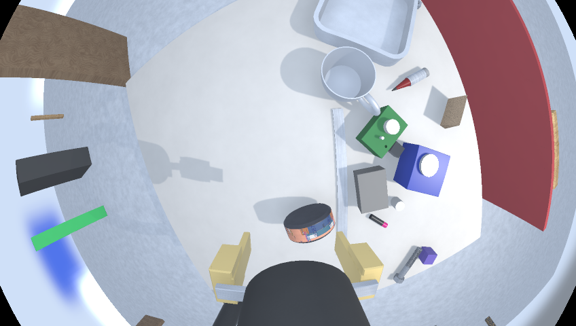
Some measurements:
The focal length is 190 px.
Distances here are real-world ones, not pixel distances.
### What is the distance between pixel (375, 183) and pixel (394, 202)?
6.9 cm

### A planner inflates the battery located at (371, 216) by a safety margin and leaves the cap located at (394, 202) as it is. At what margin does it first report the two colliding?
3.5 cm

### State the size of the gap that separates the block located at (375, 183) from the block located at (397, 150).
3.1 cm

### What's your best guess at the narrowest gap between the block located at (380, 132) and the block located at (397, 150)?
1.0 cm

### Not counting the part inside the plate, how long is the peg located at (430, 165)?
0.7 cm

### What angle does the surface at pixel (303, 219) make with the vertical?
0 deg

